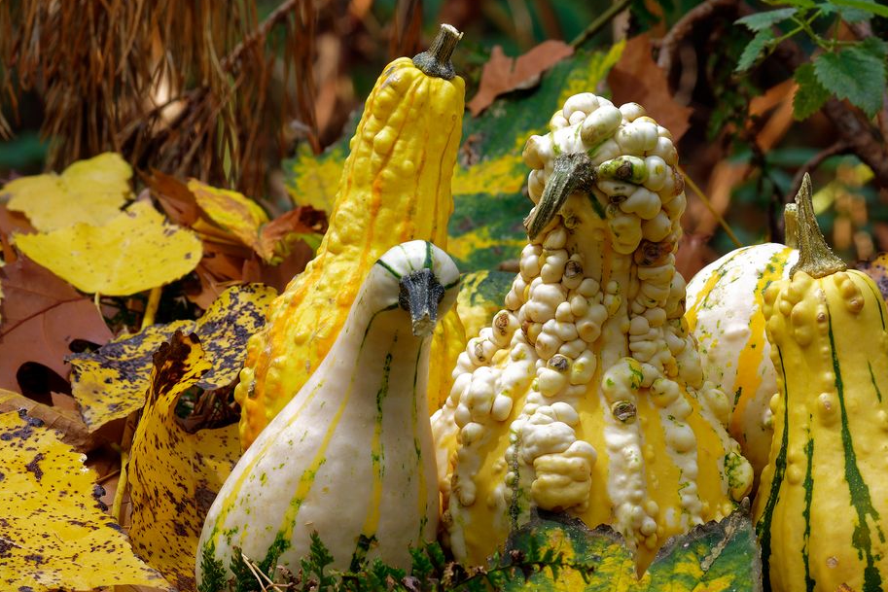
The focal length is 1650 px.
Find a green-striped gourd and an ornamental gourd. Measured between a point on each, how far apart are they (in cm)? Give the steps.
Green-striped gourd: pixel (853, 454), depth ≈ 61.6 cm
Ornamental gourd: pixel (592, 355), depth ≈ 62.3 cm
Difference in the image plane ≈ 10.4 cm
Depth difference = 62.3 − 61.6 = 0.7 cm
Total distance = √(difference in the image plane² + depth difference²) = √(10.4² + 0.7²) = 10.4 cm
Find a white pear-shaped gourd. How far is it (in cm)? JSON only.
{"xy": [348, 435], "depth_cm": 58.8}
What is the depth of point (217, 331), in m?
0.754
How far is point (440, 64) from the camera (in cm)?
67.3
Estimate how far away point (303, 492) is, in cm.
58.6
